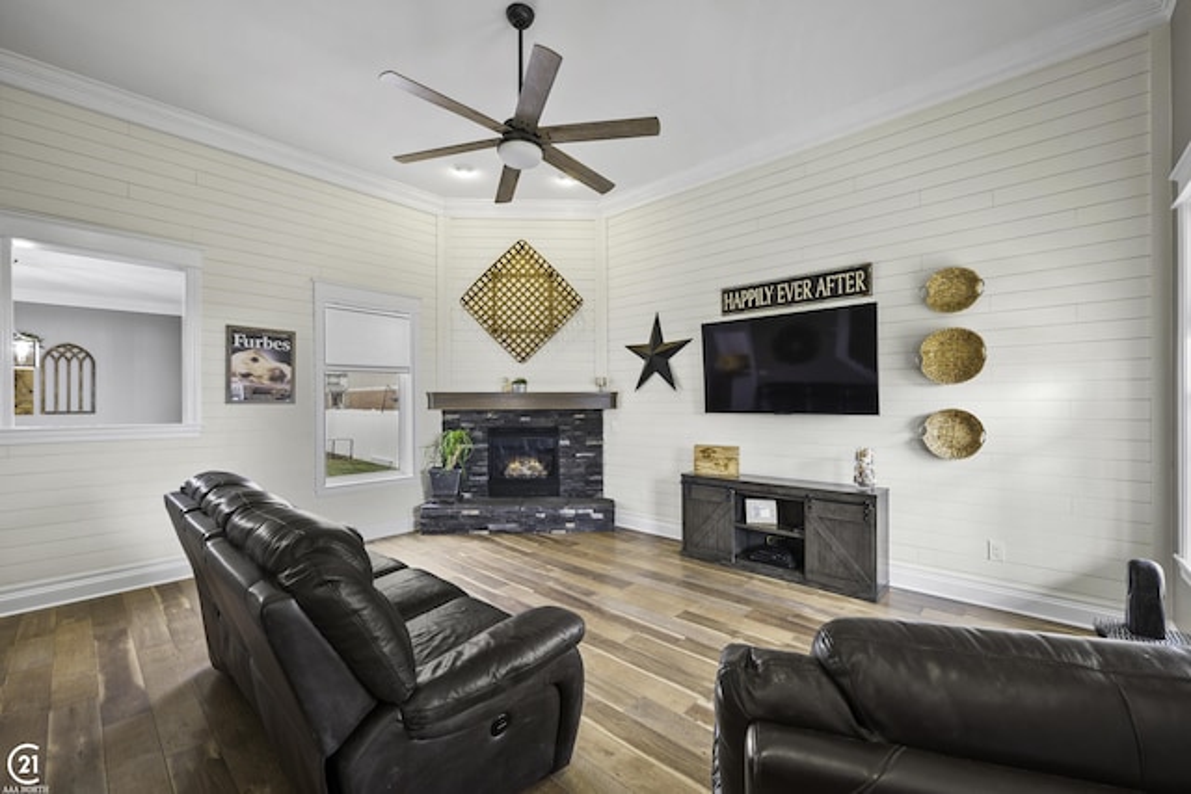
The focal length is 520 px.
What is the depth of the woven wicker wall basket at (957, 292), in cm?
332.4
